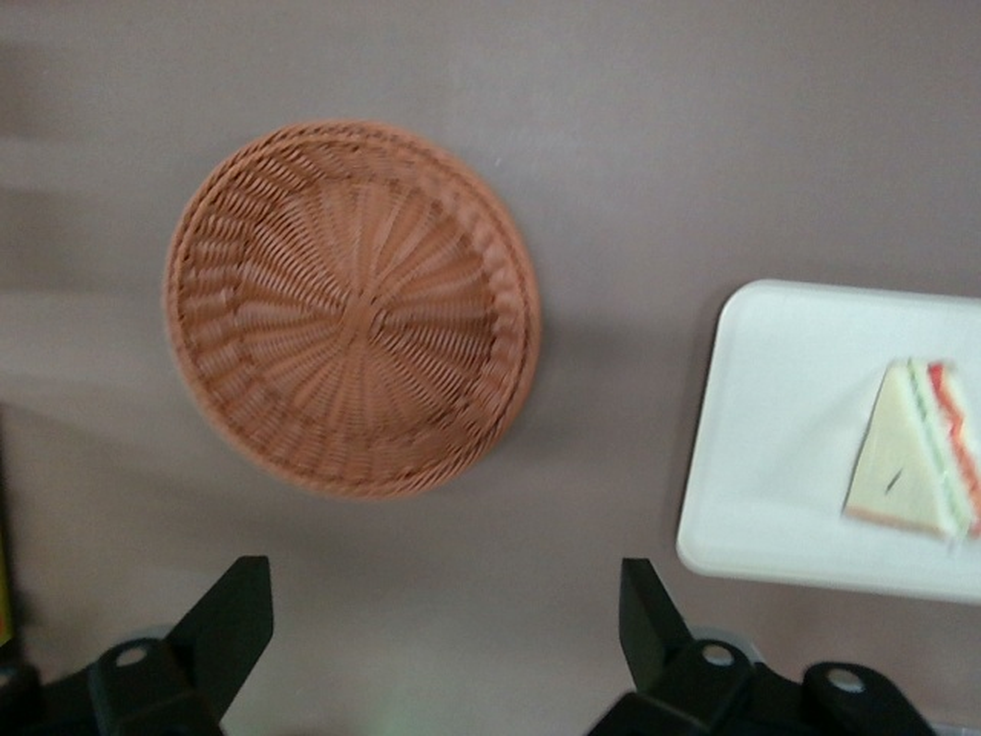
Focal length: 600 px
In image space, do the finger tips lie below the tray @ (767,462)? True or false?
True
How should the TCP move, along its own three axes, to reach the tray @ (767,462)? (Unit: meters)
0.253 right, then 0.082 down, then 0.346 forward
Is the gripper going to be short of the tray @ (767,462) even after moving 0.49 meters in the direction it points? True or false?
False
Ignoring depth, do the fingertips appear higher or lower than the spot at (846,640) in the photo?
Higher
